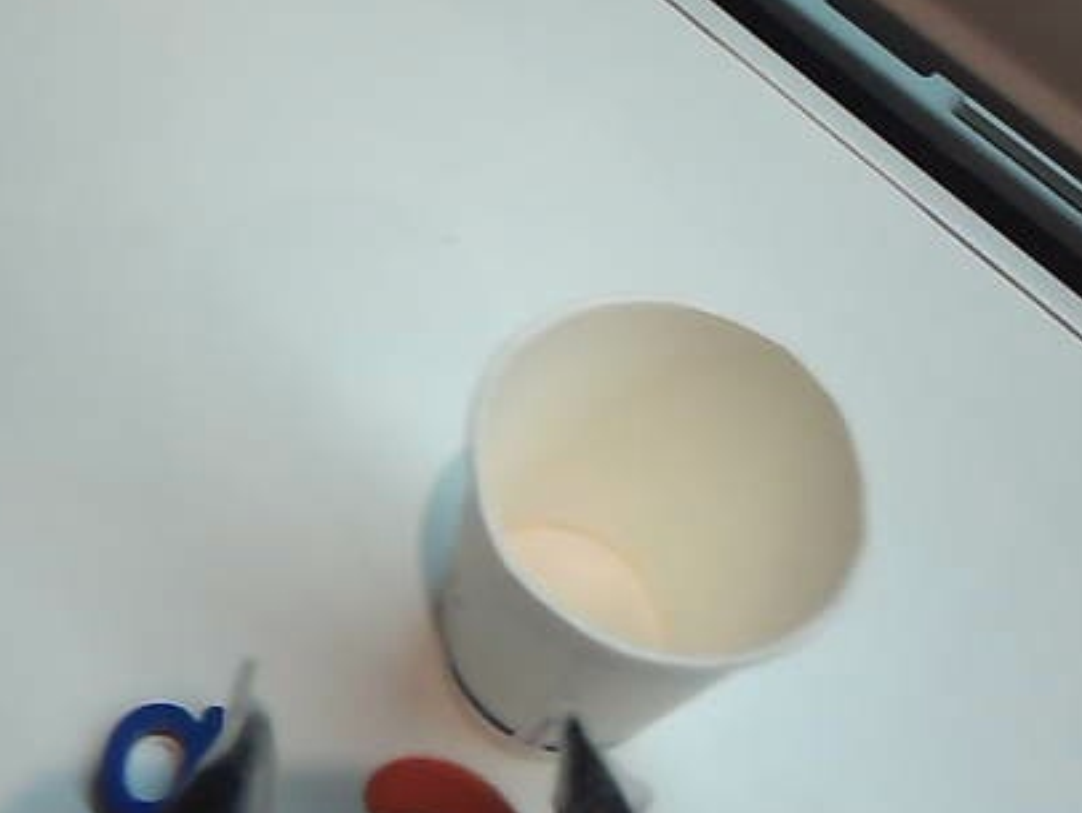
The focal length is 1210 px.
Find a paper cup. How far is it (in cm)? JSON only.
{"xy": [659, 515], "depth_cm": 26.8}
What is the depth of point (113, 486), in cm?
27.2
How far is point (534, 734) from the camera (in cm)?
24.2
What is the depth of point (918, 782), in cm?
27.6
